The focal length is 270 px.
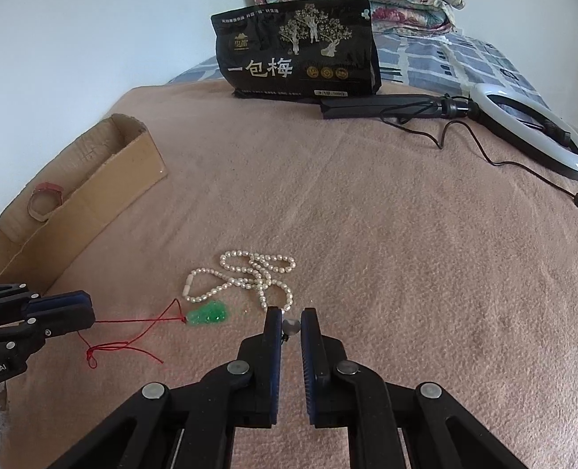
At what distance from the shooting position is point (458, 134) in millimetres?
281

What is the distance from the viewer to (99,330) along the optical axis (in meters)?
0.180

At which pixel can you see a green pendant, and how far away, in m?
[208, 314], 0.181 m

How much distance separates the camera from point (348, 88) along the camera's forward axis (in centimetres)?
31.4

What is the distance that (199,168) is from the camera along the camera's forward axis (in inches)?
11.50

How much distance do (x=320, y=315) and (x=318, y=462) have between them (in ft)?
0.313

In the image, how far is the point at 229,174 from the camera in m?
0.274

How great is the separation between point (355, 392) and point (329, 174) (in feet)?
0.708

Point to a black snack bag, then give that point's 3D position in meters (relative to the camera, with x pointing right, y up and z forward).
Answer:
(296, 50), at (0.011, 0.245, 0.303)

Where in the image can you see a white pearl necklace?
(255, 273)

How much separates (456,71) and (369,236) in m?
0.591

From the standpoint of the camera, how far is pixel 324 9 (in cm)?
24.7

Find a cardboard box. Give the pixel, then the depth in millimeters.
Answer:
(75,210), 212 millimeters

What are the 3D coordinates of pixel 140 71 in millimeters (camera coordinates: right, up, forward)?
(-384, 431, 543)

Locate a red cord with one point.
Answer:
(143, 320)

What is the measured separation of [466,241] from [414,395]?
0.554 feet

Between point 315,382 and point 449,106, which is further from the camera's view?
point 449,106

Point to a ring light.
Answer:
(541, 134)

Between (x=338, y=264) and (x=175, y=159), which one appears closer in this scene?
(x=338, y=264)

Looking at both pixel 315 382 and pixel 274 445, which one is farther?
pixel 274 445

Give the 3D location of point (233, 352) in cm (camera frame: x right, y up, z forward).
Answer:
(-3.6, -7.6, 16.2)

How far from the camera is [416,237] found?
0.198m

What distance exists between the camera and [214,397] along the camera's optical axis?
64 millimetres
